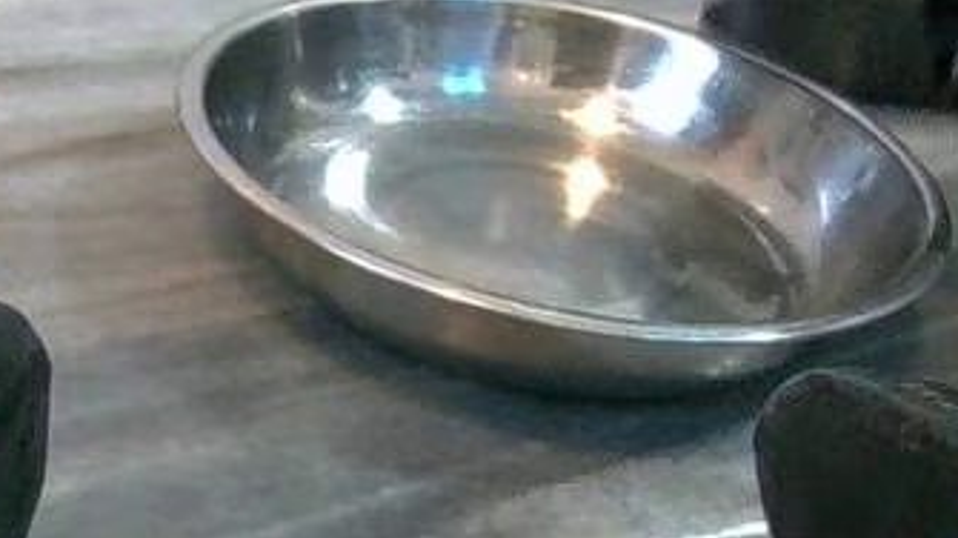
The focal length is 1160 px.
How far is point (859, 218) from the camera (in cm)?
24.3
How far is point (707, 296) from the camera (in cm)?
24.0
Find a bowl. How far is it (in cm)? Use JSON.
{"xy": [561, 198], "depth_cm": 26.8}
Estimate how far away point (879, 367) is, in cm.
22.9
